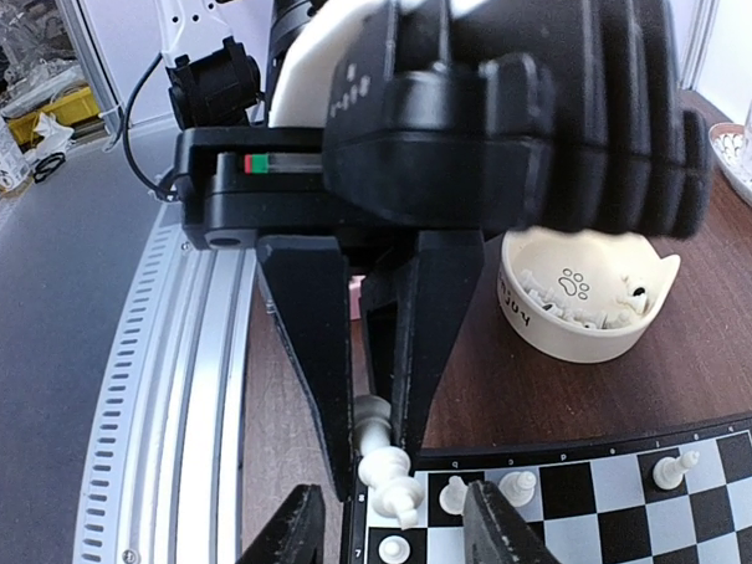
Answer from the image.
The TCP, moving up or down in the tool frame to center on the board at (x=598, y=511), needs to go 4.2 inches down.
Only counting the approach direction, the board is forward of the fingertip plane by 2.3 inches.
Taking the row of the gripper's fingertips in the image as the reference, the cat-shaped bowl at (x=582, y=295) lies above it.
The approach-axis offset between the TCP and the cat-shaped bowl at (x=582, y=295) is 8.0 inches.
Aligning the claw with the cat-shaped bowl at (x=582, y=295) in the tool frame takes 5.6 inches right and 1.6 inches down.
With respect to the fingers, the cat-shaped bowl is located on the right.
